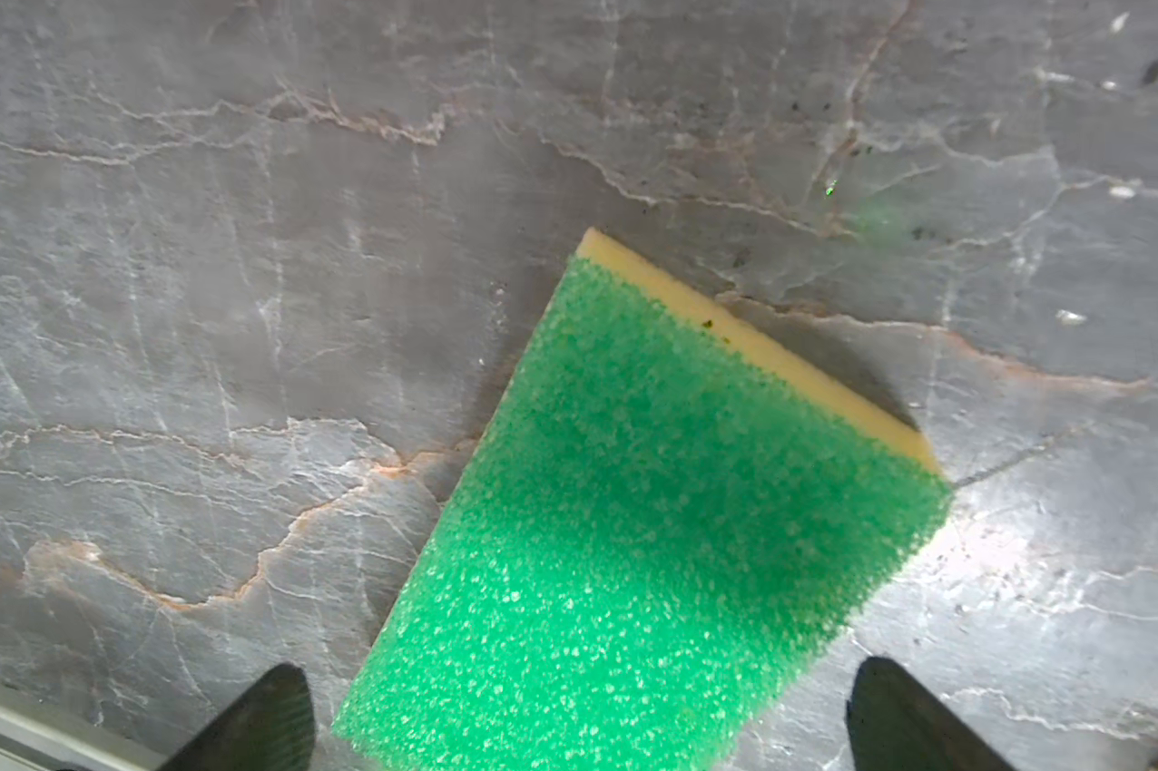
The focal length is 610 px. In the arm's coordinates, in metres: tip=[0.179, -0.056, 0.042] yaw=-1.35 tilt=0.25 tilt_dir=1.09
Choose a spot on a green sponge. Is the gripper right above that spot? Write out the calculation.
Green sponge: at (688, 504)
Where the gripper would land: (596, 620)
Gap right in the picture ≈ 0.016 m
Gap up in the picture ≈ 0.024 m
Picture right, in the arm's axes = (cos(yaw), sin(yaw)) = (cos(-1.35), sin(-1.35)) = (0.219, -0.976)
Picture up, in the arm's axes = (-sin(yaw), cos(yaw)) = (0.976, 0.219)
Move = gap right × picture right + gap up × picture up = 0.016 × (0.219, -0.976) + 0.024 × (0.976, 0.219) = (0.027, -0.010) m
Goal = tip + move = (0.179, -0.056) + (0.027, -0.010) = (0.206, -0.066) m
Distance to move = √(0.027² + (-0.010)²) = 0.029 m
Lined up (within 0.02 m)? 0.029 ≥ 0.02, so no
